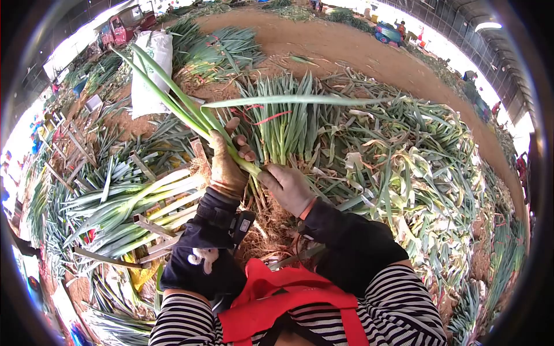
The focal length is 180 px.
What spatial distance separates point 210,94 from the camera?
4.332ft

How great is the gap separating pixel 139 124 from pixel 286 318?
5.419ft

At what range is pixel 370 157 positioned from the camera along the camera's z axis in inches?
34.39

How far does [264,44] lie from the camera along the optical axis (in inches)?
78.34

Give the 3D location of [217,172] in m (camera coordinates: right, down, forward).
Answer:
(-0.103, -0.001, 0.324)

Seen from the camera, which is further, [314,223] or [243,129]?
[243,129]

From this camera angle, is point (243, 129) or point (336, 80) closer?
point (243, 129)

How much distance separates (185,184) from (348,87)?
1546 mm

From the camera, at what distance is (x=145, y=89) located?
0.984 metres

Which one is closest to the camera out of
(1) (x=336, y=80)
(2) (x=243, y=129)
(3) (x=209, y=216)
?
(3) (x=209, y=216)

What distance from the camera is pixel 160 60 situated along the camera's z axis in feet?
3.102

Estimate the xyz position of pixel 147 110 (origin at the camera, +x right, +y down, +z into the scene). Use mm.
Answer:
(-1001, -498, 1096)

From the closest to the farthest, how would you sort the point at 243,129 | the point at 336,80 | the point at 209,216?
the point at 209,216 → the point at 243,129 → the point at 336,80

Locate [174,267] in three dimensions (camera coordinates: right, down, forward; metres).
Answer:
(-0.180, 0.176, 0.258)

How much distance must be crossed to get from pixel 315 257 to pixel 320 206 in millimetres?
498

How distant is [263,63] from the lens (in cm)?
157.5

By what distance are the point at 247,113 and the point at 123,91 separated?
177.9 cm

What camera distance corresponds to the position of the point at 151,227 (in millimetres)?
504

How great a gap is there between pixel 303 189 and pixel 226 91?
1294 mm

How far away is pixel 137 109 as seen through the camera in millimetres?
1071

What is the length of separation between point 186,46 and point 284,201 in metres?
1.827

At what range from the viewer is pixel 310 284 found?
379 mm
